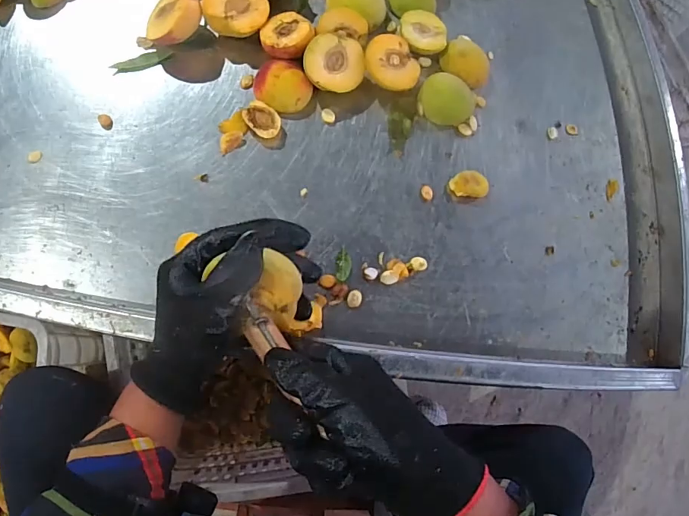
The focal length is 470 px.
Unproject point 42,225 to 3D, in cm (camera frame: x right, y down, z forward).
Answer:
(-30.5, -3.4, 40.3)

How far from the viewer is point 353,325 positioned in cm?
42.1

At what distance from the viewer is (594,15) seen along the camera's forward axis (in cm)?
54.5

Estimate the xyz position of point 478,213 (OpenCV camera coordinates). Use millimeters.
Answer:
(137, -43, 459)

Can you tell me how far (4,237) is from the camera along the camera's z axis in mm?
396

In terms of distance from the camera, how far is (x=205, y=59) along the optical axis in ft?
1.515

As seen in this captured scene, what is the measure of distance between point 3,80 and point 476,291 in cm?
59.5

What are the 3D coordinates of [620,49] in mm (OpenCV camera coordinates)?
(419, -283, 537)

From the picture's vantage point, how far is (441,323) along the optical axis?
1.428 ft

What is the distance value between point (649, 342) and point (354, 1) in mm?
509

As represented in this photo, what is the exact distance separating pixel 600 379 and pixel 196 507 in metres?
0.376

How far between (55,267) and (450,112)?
1.421 ft

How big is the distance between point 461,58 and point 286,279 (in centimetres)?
33.1

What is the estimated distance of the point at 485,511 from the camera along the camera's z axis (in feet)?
0.808

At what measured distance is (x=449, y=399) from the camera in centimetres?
80.6

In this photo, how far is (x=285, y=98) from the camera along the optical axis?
1.443 ft

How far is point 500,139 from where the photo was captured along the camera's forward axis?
47.9 cm

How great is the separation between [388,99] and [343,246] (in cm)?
16.9
